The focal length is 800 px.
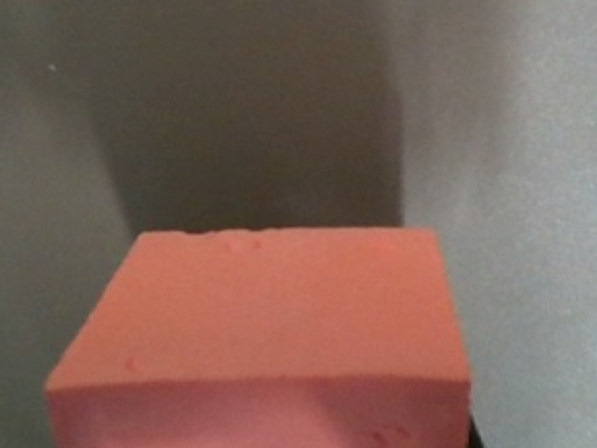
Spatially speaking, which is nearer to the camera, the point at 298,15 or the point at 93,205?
the point at 298,15

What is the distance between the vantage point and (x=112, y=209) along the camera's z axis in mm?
212

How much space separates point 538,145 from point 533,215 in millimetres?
18

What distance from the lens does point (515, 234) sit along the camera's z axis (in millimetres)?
193

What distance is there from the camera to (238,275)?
0.464 feet

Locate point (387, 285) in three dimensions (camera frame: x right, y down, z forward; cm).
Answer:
(1.5, 1.0, 13.6)

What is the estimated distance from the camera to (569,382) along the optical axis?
20.8 centimetres

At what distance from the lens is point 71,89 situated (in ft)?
0.65

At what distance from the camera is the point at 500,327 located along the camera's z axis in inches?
8.08

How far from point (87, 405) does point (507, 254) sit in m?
0.12

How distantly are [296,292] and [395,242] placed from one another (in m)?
0.03

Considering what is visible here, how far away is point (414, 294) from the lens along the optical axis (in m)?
0.13

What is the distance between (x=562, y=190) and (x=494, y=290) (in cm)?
3.1

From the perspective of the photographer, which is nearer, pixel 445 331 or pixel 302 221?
pixel 445 331

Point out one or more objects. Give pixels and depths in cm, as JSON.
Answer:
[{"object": "orange cube", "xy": [263, 440], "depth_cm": 11.5}]

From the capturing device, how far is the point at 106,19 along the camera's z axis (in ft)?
0.62

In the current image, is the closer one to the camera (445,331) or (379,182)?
(445,331)

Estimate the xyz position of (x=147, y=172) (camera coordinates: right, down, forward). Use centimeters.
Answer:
(-3.8, -1.4, 20.5)
